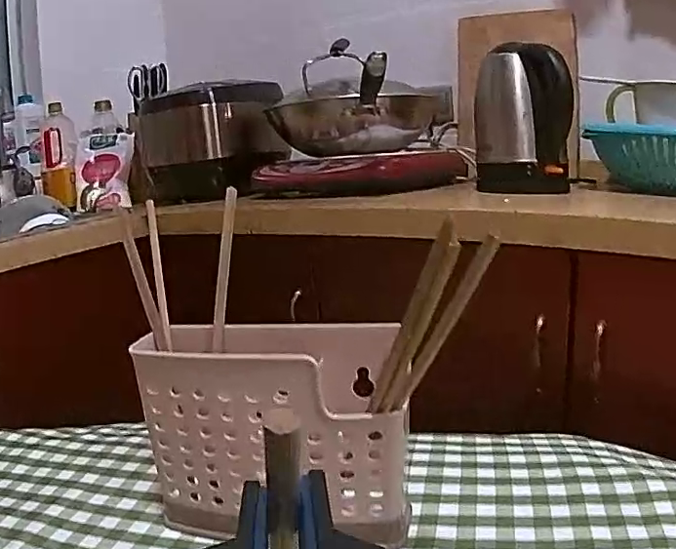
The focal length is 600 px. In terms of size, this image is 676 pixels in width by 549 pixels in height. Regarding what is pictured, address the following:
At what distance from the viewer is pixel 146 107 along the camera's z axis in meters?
1.102

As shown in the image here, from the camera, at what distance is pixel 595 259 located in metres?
0.608

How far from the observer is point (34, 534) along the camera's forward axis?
15.45 inches

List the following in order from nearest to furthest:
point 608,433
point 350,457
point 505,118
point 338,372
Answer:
point 350,457
point 338,372
point 608,433
point 505,118

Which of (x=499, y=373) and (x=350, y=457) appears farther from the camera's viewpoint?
(x=499, y=373)

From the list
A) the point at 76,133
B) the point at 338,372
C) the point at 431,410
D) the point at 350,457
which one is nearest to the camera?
the point at 350,457

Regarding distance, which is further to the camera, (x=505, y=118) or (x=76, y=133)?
(x=76, y=133)

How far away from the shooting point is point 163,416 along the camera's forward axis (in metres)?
0.386

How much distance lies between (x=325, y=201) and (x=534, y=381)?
1.284 ft

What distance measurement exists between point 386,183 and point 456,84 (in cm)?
44.6

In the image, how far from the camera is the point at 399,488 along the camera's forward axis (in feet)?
1.214

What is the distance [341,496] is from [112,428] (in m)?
0.349

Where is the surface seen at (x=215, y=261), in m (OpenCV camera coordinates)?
(-0.195, -0.022, 0.944)

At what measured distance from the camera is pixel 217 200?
1.121m

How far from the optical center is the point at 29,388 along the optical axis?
2.707 ft

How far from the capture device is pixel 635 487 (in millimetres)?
411

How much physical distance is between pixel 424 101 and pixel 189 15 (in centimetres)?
96.6

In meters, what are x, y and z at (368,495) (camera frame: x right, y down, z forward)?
(0.021, 0.141, 0.367)

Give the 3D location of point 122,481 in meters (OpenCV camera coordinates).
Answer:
(-0.188, 0.179, 0.477)

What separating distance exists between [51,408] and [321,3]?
1.095 meters

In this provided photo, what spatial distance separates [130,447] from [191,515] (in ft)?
0.561

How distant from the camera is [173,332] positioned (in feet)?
1.403
